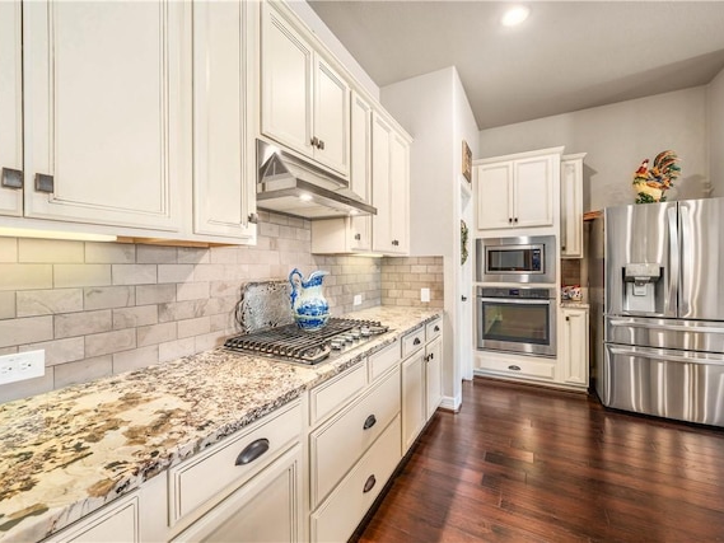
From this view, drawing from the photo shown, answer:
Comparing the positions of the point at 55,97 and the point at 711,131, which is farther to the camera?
the point at 711,131

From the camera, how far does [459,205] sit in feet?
9.69

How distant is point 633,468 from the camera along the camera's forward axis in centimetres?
207

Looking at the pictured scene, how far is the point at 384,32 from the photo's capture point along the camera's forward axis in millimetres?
2423

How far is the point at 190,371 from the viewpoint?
3.81ft

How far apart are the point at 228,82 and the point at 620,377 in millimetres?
3679

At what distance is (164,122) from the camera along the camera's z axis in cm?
98

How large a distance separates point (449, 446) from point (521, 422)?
780mm

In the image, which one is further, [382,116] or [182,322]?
[382,116]

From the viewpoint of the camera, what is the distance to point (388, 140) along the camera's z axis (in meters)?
2.60

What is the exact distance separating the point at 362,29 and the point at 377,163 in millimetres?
1008

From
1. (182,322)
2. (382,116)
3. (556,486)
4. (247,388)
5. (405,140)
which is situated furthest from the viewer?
(405,140)

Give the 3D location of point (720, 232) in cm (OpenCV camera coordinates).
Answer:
(286, -31, 256)

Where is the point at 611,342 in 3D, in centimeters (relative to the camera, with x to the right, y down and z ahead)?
(227, 65, 292)

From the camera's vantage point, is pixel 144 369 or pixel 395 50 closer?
pixel 144 369

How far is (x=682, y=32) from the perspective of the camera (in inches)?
99.9

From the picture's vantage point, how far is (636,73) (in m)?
3.07

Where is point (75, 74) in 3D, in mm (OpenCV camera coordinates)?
(-718, -494, 791)

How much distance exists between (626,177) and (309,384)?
4.33 m

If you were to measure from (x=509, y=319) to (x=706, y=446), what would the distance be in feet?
5.49

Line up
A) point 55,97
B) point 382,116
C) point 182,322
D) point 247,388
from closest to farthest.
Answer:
1. point 55,97
2. point 247,388
3. point 182,322
4. point 382,116

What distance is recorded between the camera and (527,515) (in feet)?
5.51

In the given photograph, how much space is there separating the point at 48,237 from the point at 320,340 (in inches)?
39.7
